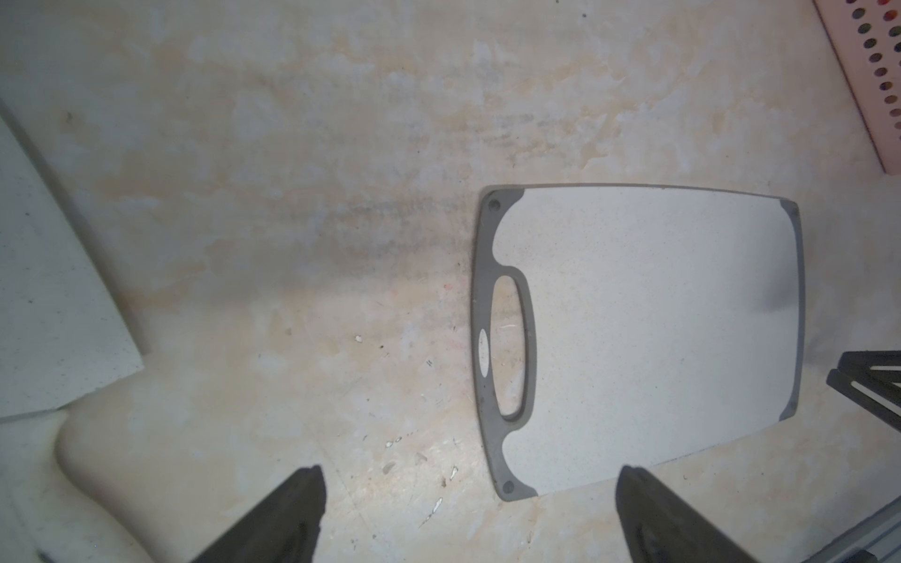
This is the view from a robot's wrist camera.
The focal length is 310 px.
Query: Using camera axes x right, y up, z backward, what displacement in mm would take the gripper's fingertips to the handle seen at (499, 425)?
Result: [27, -33, -114]
